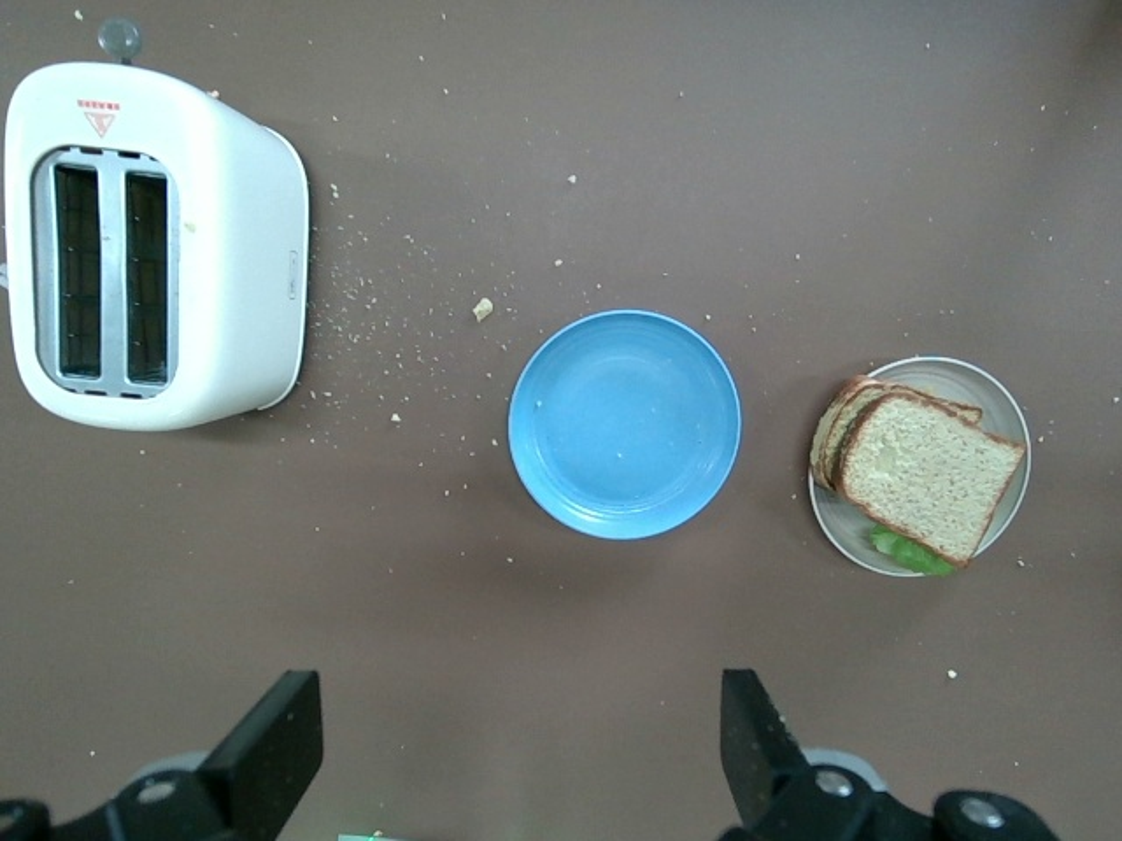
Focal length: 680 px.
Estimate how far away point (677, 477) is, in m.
0.603
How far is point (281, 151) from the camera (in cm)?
50.9
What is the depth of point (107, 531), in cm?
60.8
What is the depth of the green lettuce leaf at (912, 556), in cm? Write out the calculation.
True size ~ 6.9 cm
Edges: (870, 534), (946, 574)
Apparent size = sqrt((946 - 870)**2 + (574 - 534)**2) = 86 px
Depth = focal length * true size / apparent size = 680 * 6.9 / 86 = 54.6 cm
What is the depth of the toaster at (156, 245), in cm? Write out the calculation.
True size ~ 21.5 cm
Edges: (156, 72), (156, 430)
Apparent size = 430 - 72 = 358 px
Depth = focal length * true size / apparent size = 680 * 21.5 / 358 = 40.8 cm
